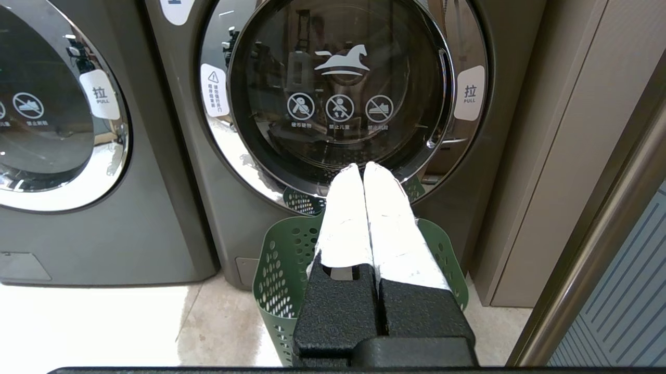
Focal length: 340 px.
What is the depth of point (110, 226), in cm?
83.3
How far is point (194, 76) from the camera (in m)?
0.609
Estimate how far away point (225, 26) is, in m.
0.556
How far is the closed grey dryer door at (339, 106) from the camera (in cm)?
63.2
